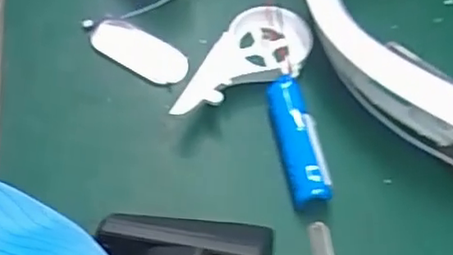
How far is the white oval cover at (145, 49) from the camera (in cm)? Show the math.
Endpoints: (93, 28), (185, 76)
Actual span ≈ 5.9 cm
Apparent span = sqrt((185 - 93)^2 + (76 - 28)^2) = 104 px
Focal length ≈ 630 px
Distance from the camera = focal length * actual span / apparent span = 630 * 5.9 / 104 = 35.7 cm
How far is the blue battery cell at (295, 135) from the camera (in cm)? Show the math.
Endpoints: (279, 77), (315, 205)
Actual span ≈ 6.8 cm
Apparent span = sqrt((315 - 279)^2 + (205 - 77)^2) = 133 px
Distance from the camera = focal length * actual span / apparent span = 630 * 6.8 / 133 = 32.2 cm
